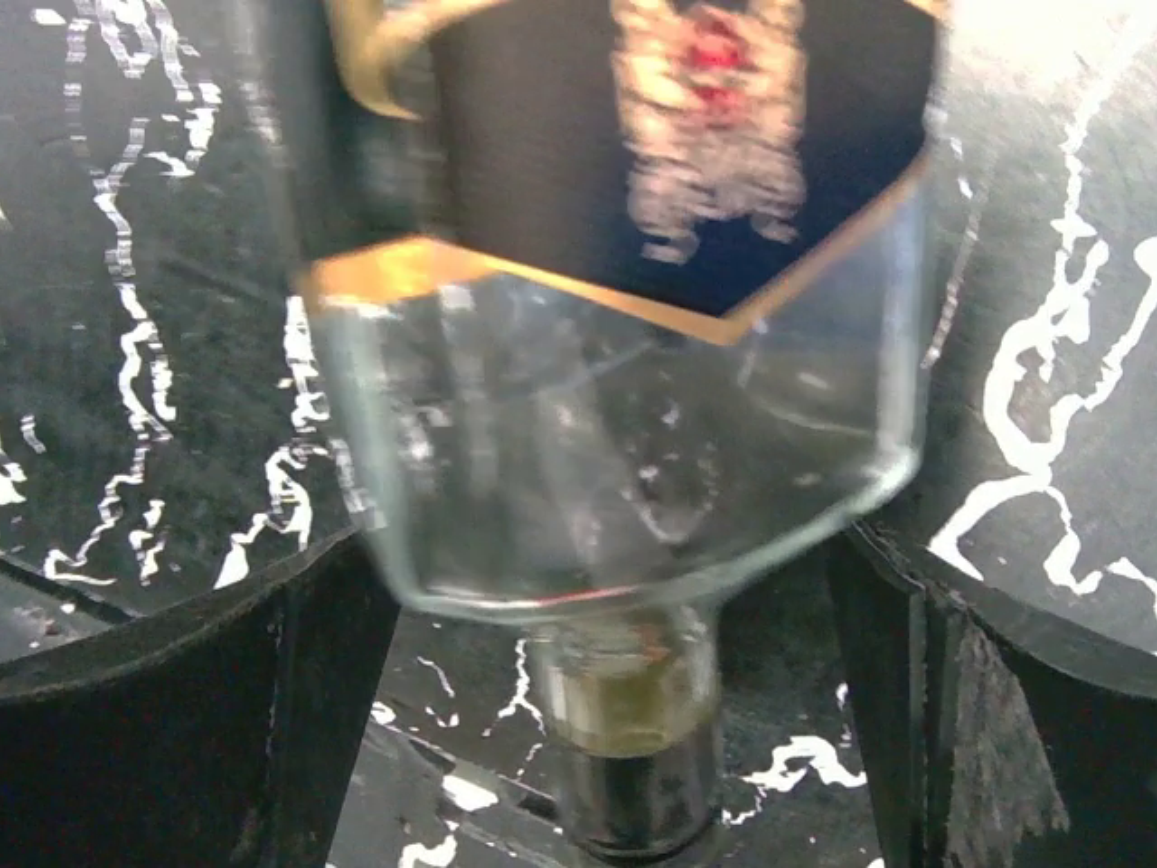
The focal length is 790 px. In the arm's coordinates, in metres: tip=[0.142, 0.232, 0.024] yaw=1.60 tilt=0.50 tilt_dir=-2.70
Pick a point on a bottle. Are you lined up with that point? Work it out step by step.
Bottle: at (597, 190)
Going straight down, the gripper lands at: (618, 534)
Gap right in the image: about 0.009 m (measured in the arm's xy plane; from this camera angle, the point appears left of the landing spot)
Gap up in the image: about 0.067 m
Image right, in the arm's axes = (cos(yaw), sin(yaw)) = (cos(1.60), sin(1.60)) = (-0.029, 1.000)
Image up, in the arm's axes = (-sin(yaw), cos(yaw)) = (-1.000, -0.029)
Move = gap right * image right + gap up * image up = 0.009 * (-0.029, 1.000) + 0.067 * (-1.000, -0.029) = (-0.067, 0.007) m
Goal = tip + move = (0.142, 0.232) + (-0.067, 0.007) = (0.075, 0.239) m
Length of the move = sqrt((-0.067)^2 + 0.007^2) = 0.067 m
Lined up (within 0.02 m)? 0.067 >= 0.02, so no
